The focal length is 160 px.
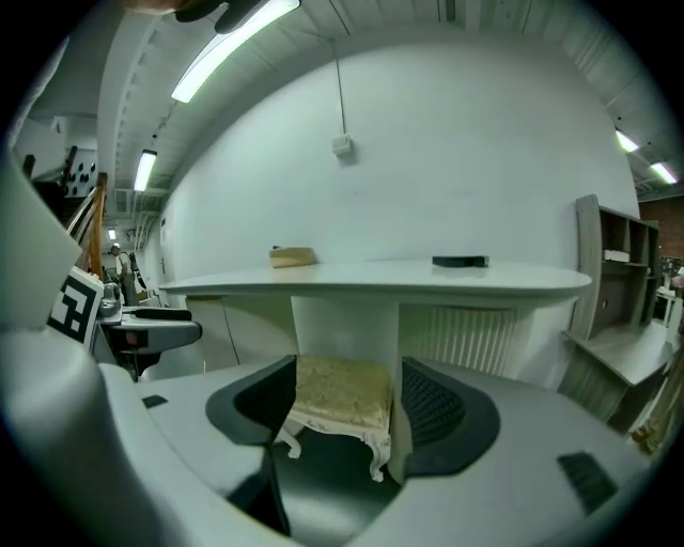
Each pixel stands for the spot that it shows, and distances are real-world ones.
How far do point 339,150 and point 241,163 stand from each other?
3.031ft

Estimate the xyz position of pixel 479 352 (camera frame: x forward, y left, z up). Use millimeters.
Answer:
(168, -183, -101)

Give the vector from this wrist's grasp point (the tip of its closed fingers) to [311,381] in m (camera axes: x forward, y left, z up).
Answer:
(0.326, 0.090, -0.262)

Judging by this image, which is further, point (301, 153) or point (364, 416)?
point (301, 153)

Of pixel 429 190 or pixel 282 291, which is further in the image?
pixel 429 190

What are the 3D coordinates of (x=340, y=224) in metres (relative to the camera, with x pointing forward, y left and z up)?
(0.756, 0.016, 0.253)

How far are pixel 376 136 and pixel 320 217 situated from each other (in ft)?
1.621

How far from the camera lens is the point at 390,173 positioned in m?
0.630

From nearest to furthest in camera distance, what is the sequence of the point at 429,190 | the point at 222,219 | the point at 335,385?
the point at 335,385, the point at 429,190, the point at 222,219

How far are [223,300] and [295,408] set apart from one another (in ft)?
1.162

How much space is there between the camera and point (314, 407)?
342 millimetres

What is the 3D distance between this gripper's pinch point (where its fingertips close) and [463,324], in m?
0.176

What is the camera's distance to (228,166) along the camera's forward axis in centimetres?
108.7

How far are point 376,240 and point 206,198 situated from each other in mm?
1815

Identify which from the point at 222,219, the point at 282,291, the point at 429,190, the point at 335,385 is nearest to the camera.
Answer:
the point at 282,291

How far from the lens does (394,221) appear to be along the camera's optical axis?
657 millimetres

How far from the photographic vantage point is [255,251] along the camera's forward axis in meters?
1.022

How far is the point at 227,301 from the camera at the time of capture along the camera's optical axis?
39.5 cm

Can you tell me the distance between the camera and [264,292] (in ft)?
0.791

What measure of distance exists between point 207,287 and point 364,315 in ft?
1.970

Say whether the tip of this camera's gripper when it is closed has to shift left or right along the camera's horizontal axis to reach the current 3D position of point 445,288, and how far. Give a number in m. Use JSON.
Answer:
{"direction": "right", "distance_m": 0.104}

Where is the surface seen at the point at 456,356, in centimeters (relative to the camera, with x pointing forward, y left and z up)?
(19.0, -16.2, -11.3)

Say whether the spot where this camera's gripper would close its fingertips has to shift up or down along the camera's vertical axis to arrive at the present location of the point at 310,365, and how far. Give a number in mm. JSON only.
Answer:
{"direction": "down", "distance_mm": 253}

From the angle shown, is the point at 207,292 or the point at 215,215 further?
the point at 215,215

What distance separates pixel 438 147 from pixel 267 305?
3.040ft

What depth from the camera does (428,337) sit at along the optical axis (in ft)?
0.710

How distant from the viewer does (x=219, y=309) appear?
0.389m
